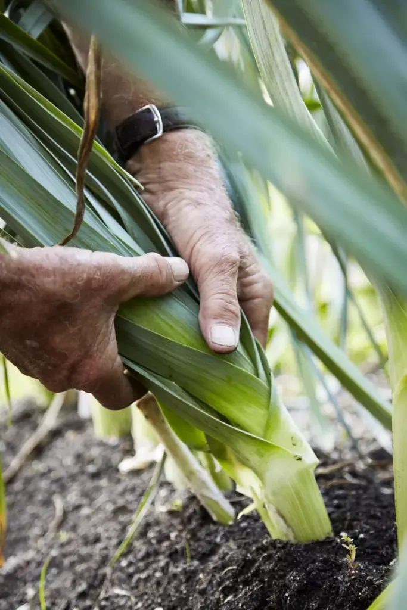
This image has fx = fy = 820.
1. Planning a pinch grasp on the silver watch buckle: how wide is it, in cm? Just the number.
2.0
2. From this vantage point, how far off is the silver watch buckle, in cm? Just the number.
62.6
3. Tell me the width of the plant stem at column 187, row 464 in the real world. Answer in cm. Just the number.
1.6
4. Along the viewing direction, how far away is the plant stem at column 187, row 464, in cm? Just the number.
66.0
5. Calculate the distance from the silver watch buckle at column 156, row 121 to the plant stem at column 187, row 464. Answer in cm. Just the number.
27.1
